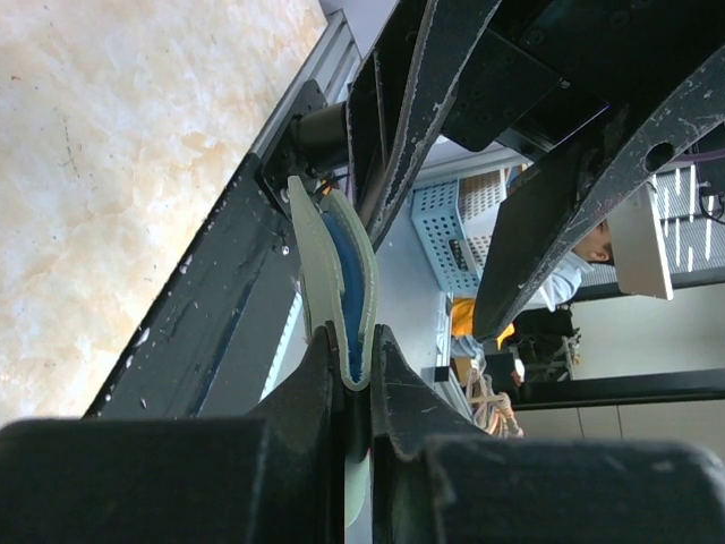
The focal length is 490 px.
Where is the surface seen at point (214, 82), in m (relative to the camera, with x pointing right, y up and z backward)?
(-0.123, 0.157, -0.402)

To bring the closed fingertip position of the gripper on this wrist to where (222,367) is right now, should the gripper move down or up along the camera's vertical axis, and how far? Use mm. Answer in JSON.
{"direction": "down", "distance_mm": 49}

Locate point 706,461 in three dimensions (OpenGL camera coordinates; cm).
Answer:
(2.3, -1.3, -3.2)

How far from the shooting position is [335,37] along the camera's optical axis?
2.208ft

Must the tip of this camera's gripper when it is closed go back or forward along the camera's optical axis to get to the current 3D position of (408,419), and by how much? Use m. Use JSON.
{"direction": "back", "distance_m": 0.071}

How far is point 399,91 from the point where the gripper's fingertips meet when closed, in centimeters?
8.2

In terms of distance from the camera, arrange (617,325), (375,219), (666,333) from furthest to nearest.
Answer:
(617,325) → (666,333) → (375,219)

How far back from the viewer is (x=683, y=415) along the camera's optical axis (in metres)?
3.731

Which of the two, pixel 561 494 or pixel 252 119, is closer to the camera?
pixel 561 494

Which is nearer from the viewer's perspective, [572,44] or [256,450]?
[256,450]

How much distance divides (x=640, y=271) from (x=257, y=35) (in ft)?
2.852

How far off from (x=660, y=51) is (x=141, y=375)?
291 mm

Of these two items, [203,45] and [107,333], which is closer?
[107,333]

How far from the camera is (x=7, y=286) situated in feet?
0.741

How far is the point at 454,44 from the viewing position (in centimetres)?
13.5

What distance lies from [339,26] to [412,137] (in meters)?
0.635

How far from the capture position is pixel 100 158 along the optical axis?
286 mm

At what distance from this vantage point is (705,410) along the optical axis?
3.662 meters

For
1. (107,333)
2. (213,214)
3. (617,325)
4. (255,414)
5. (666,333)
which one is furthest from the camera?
(617,325)

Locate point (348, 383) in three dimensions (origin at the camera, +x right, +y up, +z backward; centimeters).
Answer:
(-0.3, -2.4, -10.5)

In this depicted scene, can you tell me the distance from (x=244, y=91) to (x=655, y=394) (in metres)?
4.320

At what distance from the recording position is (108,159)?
0.954ft

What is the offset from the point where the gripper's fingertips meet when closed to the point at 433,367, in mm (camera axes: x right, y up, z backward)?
(120, -141, -672)

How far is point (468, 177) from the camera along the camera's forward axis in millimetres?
874

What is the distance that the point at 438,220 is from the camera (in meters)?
0.828

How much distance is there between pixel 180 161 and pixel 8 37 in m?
0.123

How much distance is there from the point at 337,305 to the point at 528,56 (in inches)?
4.24
